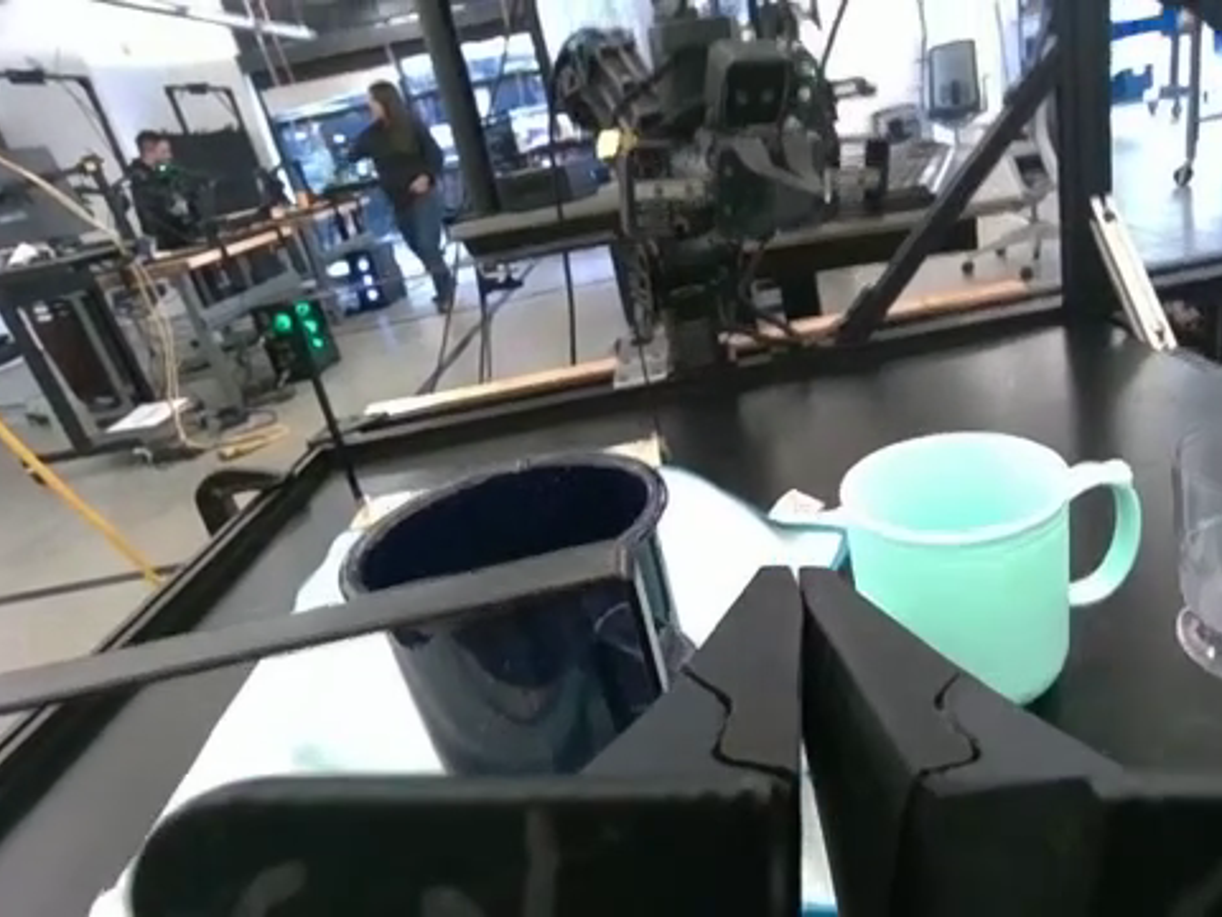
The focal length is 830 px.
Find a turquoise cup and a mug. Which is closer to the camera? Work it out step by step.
Turquoise cup: at (955, 497), depth: about 35.0 cm
Mug: at (538, 673), depth: about 21.8 cm
Depths: 21.8 < 35.0
Closer to the camera: mug
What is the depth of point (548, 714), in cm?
22.3
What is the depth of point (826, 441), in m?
0.599
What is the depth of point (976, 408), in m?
0.604
